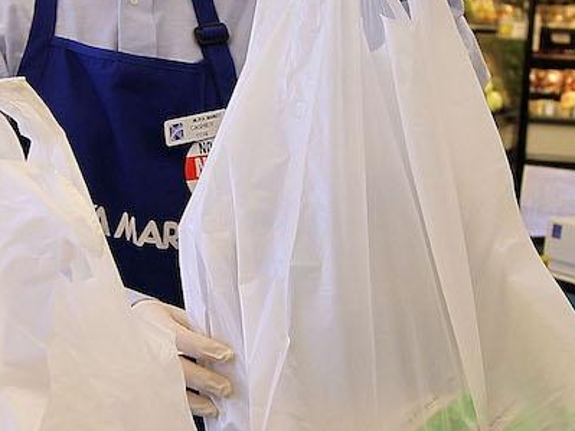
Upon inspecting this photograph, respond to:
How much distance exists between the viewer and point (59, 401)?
25.1 inches

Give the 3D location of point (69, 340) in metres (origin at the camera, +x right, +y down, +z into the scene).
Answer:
(-0.12, 0.07, 0.66)

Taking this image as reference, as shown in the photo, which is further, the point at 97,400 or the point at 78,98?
the point at 78,98

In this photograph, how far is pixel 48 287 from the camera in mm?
671

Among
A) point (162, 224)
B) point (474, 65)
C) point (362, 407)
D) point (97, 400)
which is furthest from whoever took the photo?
point (162, 224)

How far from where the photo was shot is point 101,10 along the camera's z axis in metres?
1.45

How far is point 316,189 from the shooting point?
949mm

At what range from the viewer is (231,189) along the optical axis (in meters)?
0.96

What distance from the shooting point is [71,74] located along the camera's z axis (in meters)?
1.39

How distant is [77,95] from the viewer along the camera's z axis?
1386 millimetres

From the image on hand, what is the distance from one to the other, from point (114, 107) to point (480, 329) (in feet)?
1.84

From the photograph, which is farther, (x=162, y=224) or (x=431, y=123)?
(x=162, y=224)

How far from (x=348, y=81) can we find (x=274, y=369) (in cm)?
24

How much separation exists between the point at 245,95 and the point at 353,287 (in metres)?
0.18

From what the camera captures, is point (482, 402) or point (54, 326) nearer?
point (54, 326)

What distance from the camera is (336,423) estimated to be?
906 millimetres

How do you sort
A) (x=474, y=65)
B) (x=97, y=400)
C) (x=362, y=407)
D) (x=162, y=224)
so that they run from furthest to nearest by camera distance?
1. (x=162, y=224)
2. (x=474, y=65)
3. (x=362, y=407)
4. (x=97, y=400)

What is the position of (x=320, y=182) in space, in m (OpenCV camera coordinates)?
(0.03, -0.02, 0.95)

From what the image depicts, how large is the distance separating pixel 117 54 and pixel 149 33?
0.20ft

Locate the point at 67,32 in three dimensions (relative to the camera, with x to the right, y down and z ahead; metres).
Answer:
(-0.25, -0.21, 1.43)

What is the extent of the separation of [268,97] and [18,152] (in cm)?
29

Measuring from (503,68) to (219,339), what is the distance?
18.7 feet

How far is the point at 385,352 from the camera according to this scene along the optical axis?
0.93 metres
